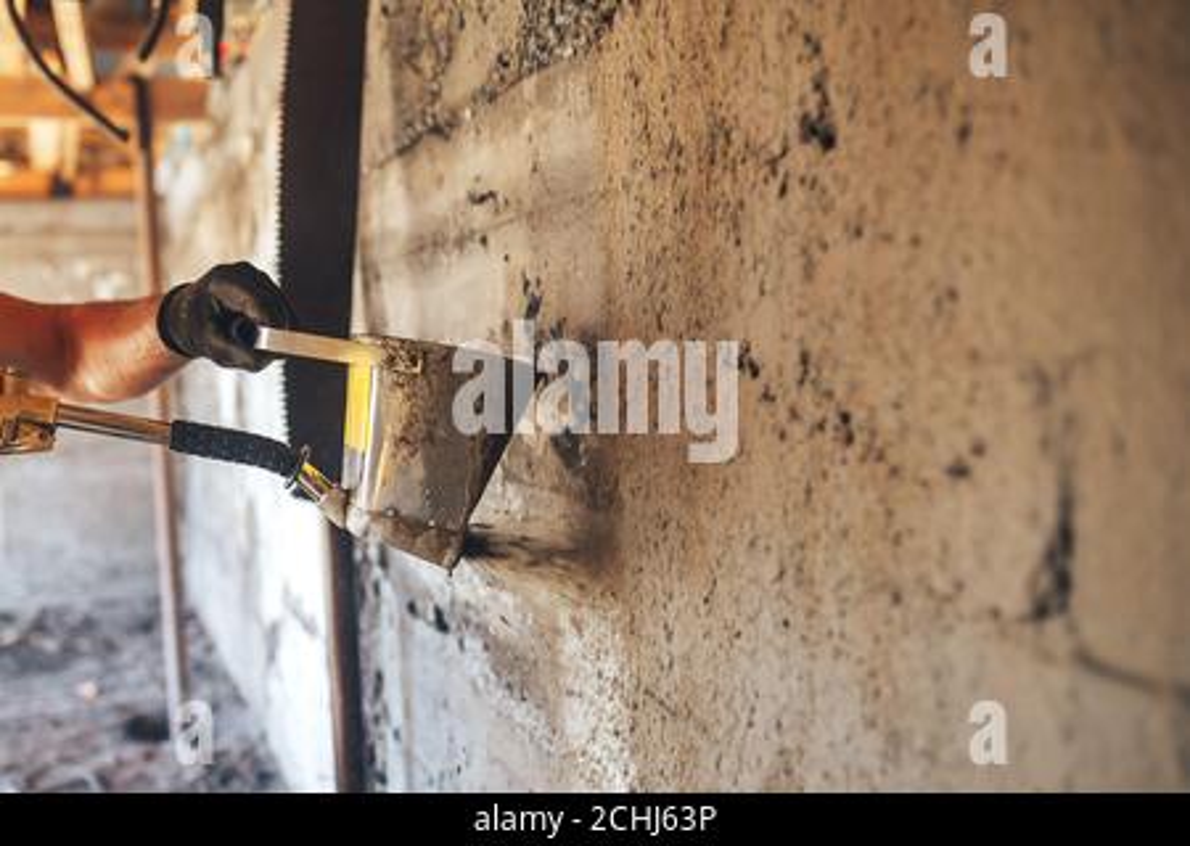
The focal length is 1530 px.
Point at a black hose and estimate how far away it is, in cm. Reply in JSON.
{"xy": [234, 448], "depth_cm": 159.9}
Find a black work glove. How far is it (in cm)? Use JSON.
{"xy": [223, 315], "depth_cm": 161.5}
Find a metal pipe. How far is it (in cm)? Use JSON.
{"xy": [159, 411], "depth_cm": 398.0}
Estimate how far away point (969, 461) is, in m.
1.19
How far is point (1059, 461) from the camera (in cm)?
113.9
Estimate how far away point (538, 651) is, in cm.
177.4
